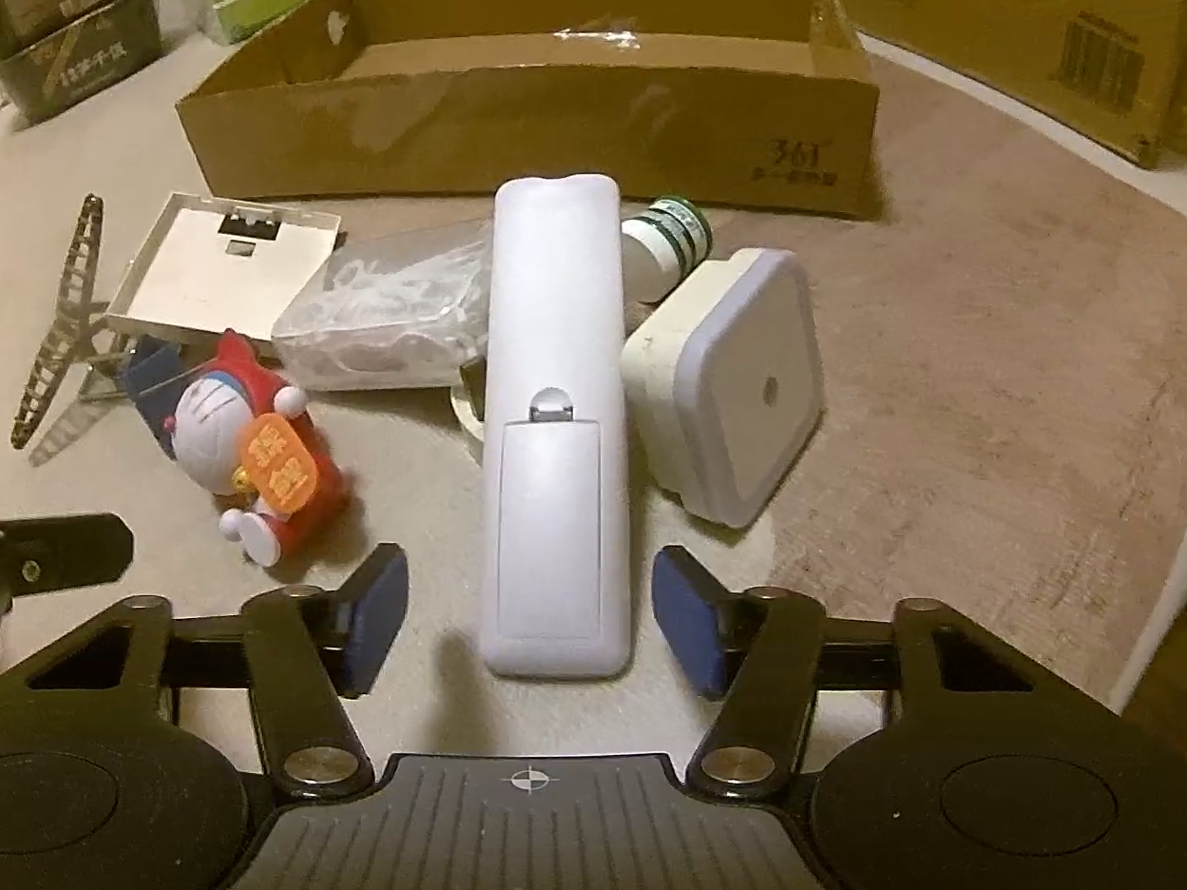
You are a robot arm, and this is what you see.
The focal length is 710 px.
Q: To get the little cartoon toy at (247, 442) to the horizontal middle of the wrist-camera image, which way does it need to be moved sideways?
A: right
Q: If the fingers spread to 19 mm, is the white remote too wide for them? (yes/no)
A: Yes.
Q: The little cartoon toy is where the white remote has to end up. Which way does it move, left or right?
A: left
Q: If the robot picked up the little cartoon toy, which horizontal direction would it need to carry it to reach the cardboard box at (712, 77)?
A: right
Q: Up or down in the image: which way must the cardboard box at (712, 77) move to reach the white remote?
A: down
